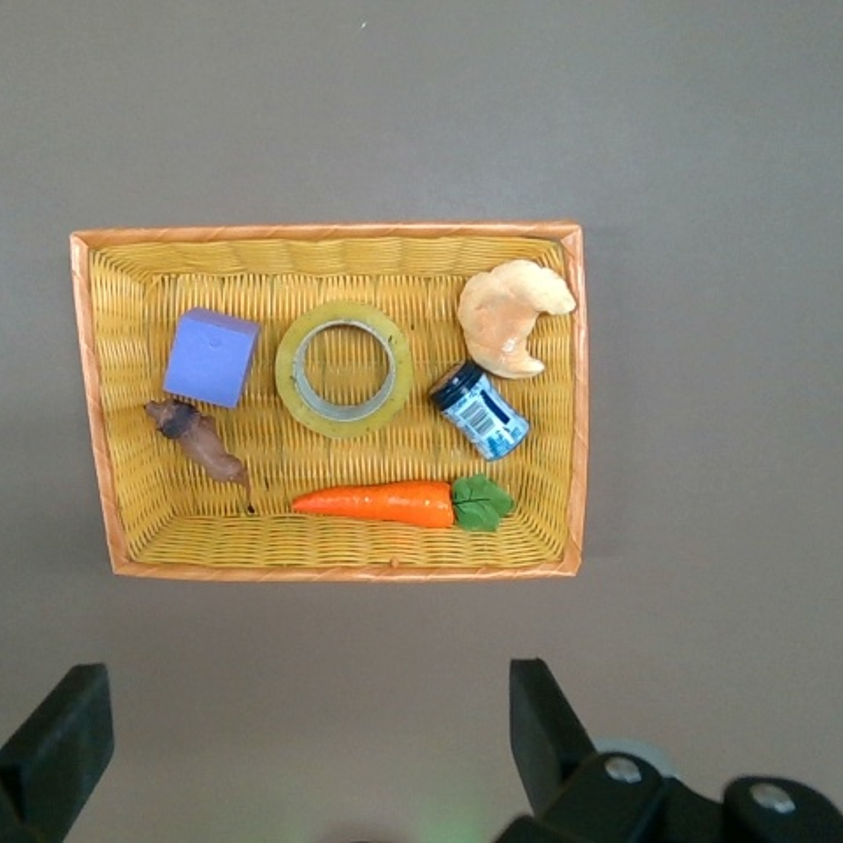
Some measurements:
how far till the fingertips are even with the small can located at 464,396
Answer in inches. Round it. 16
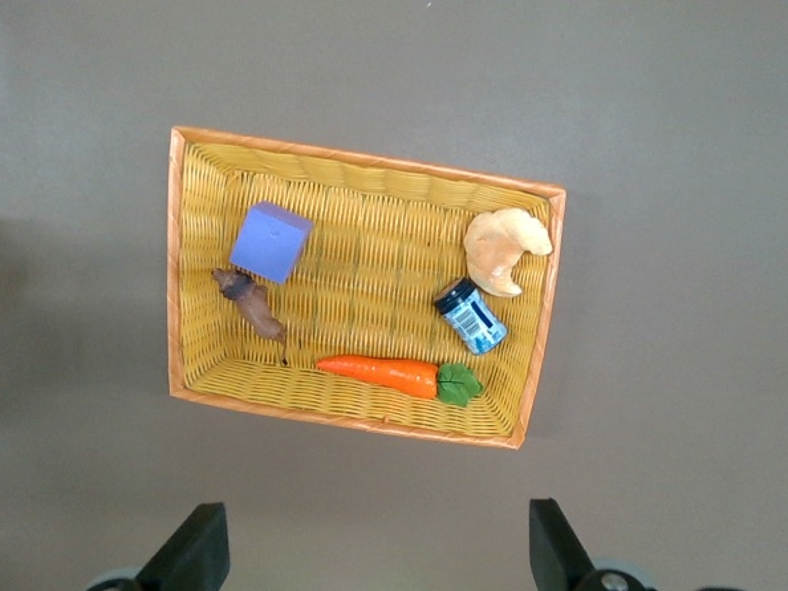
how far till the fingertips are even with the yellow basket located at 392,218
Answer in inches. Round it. 17
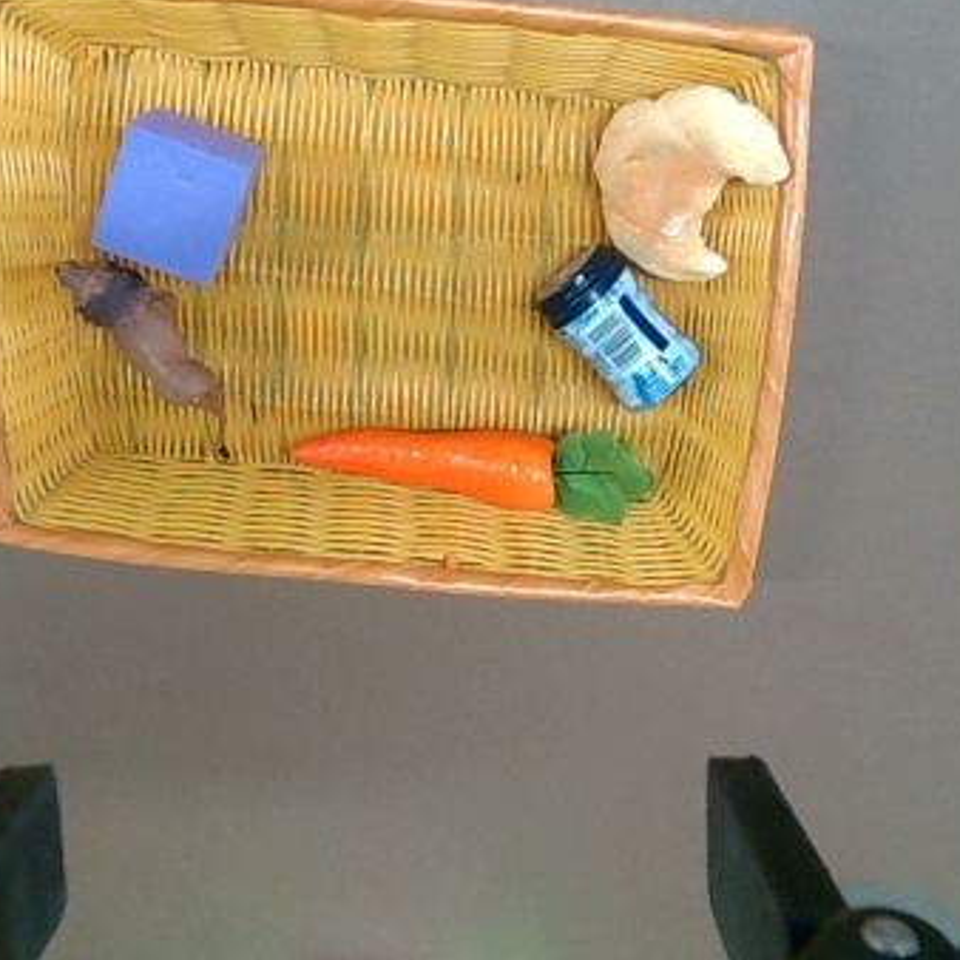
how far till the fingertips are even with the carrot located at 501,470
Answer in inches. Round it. 16
